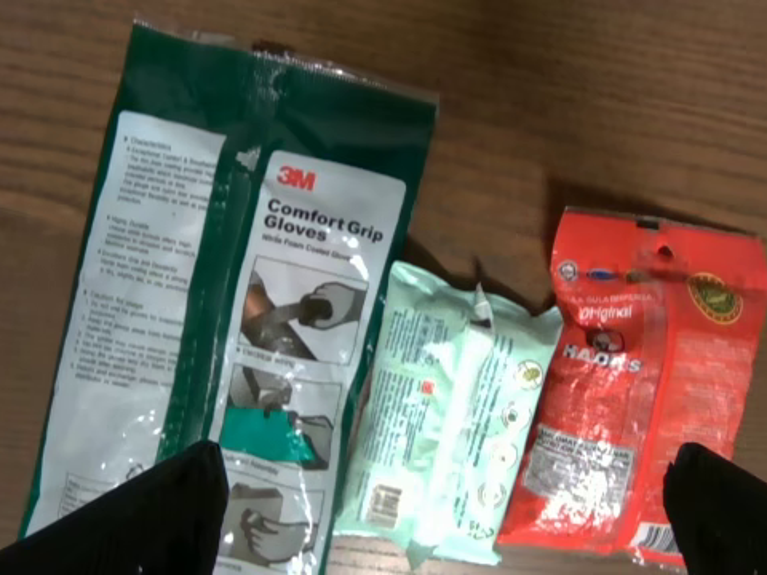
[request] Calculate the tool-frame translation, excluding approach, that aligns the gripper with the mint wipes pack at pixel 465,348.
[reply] right by 1.0 cm and down by 5.0 cm
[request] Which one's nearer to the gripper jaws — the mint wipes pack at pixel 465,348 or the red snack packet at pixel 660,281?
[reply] mint wipes pack
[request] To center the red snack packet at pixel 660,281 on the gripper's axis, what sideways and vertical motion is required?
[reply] right by 9.8 cm and down by 2.8 cm
